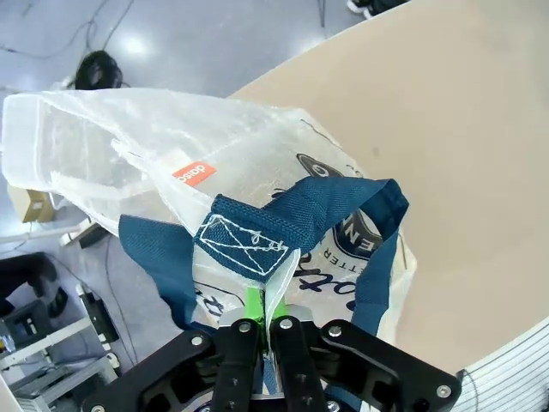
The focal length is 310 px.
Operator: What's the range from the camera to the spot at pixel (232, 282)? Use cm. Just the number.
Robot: 13.3
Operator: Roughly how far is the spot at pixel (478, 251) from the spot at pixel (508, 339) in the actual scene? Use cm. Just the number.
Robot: 18.7
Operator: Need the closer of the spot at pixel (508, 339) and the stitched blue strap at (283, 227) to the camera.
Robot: stitched blue strap at (283, 227)
